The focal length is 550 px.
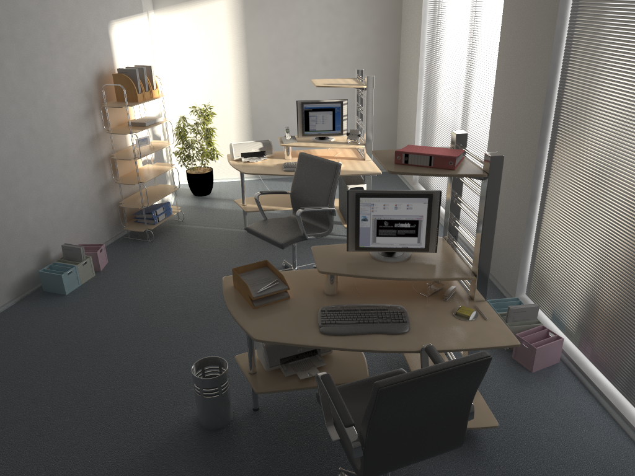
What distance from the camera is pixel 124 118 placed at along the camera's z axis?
18.2 feet

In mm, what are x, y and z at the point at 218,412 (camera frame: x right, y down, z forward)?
(-570, 1006, 3171)

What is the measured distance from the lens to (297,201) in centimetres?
477

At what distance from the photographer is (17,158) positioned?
14.6 ft

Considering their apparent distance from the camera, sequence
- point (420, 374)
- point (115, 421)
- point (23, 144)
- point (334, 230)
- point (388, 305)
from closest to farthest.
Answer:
point (420, 374), point (388, 305), point (115, 421), point (23, 144), point (334, 230)

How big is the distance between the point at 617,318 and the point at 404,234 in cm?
140

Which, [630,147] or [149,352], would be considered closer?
[630,147]

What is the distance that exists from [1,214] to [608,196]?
4.38 meters

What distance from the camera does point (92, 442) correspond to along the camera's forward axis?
313 cm

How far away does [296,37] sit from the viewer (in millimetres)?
6785

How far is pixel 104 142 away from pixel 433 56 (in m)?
3.61

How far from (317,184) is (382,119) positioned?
123 inches

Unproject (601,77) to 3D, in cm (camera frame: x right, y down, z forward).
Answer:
(169, -96, 326)

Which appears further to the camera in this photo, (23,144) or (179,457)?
(23,144)

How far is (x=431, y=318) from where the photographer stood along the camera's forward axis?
2.91 m

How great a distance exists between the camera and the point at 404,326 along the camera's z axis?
2.82m

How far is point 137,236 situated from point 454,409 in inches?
171

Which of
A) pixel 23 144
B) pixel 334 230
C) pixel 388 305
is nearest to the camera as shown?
pixel 388 305

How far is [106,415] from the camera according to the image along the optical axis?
10.9 feet

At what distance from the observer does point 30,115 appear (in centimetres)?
452

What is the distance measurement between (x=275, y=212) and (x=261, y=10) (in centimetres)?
247

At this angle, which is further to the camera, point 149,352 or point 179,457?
point 149,352

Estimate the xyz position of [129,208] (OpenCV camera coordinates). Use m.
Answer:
(-1.97, -0.31, 5.79)
